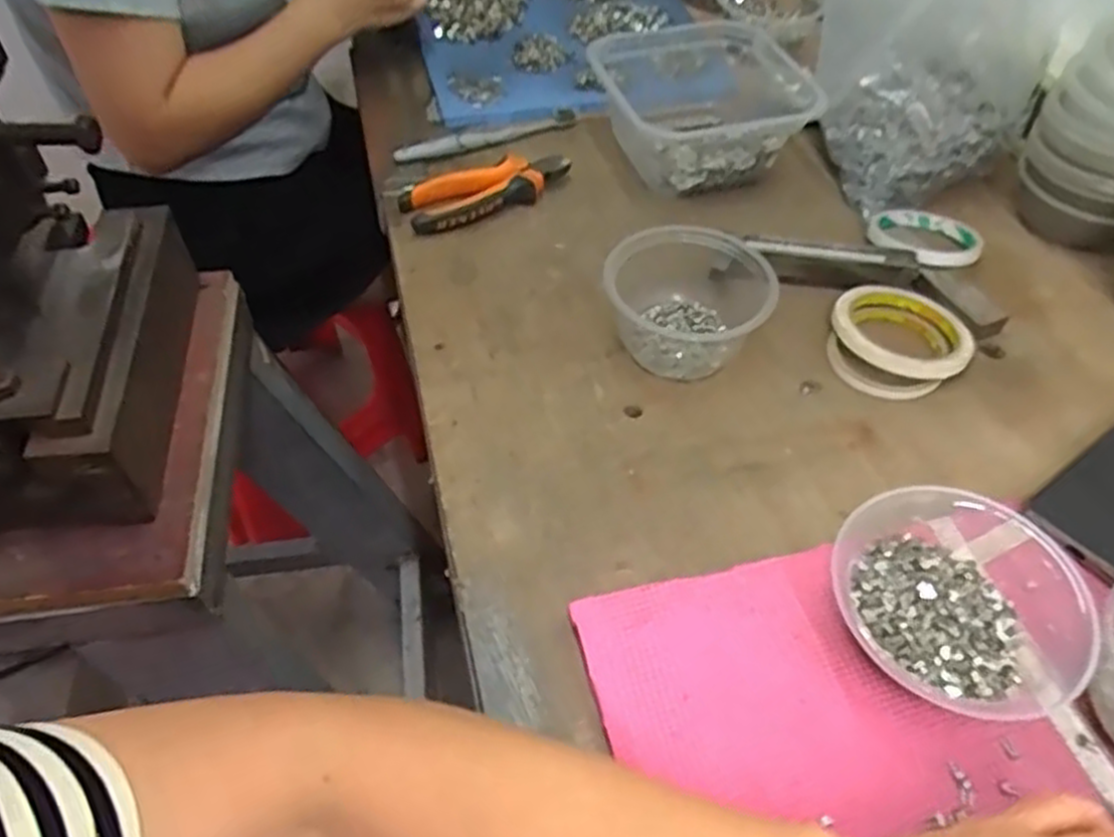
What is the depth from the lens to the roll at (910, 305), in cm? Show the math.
Opposite edges: (835, 303), (970, 362)
Physical span across the view ≈ 10.9 cm
Apparent span = √((970 − 835)² + (362 − 303)²) = 147 px
Focal length ≈ 810 px
Distance from the camera = focal length × physical span / apparent span = 810 × 10.9 / 147 = 60.1 cm
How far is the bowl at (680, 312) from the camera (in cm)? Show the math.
Opposite edges: (602, 287), (779, 287)
Physical span across the view ≈ 12.7 cm
Apparent span = 779 − 602 = 177 px
Distance from the camera = focal length × physical span / apparent span = 810 × 12.7 / 177 = 58.1 cm
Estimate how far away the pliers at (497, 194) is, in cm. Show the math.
Opposite edges: (401, 210), (570, 160)
Physical span across the view ≈ 15.0 cm
Apparent span = √((570 − 401)² + (210 − 160)²) = 176 px
Distance from the camera = focal length × physical span / apparent span = 810 × 15.0 / 176 = 69.0 cm
